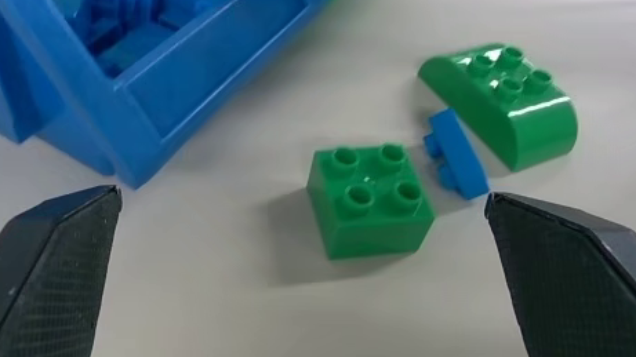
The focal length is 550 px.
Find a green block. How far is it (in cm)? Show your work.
Location: (373, 210)
Endpoints: (313, 205), (425, 195)
Apparent size = sqrt((425 - 313)**2 + (205 - 195)**2) = 112 px
Actual size ~ 3.7 cm
Distance from the camera = focal length * actual size / apparent size = 550 * 3.7 / 112 = 18.2 cm
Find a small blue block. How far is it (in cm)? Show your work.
Location: (462, 172)
Endpoints: (432, 116), (473, 197)
Apparent size = sqrt((473 - 432)**2 + (197 - 116)**2) = 91 px
Actual size ~ 3.4 cm
Distance from the camera = focal length * actual size / apparent size = 550 * 3.4 / 91 = 20.5 cm
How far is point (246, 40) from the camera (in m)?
0.199
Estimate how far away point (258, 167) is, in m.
0.207
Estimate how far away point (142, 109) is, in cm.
16.4
